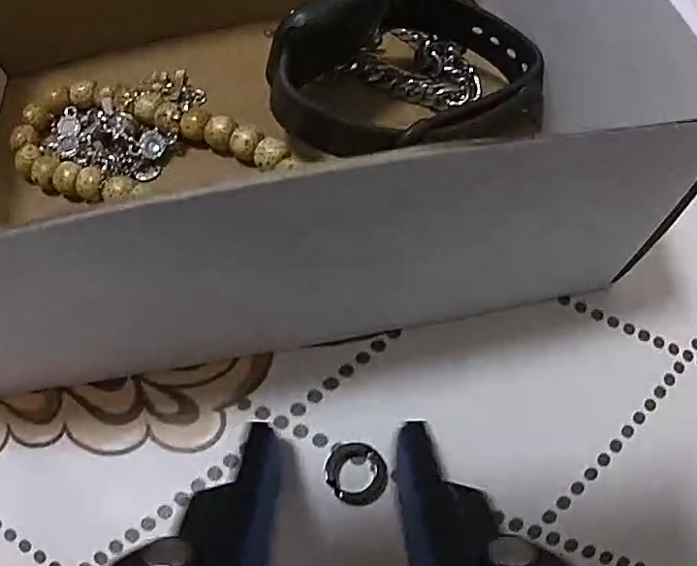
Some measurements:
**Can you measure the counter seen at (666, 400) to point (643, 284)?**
About 1.3 inches

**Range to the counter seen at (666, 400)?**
About 5.4 inches

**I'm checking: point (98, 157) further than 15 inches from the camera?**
Nope

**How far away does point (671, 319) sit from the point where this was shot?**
About 5.7 inches

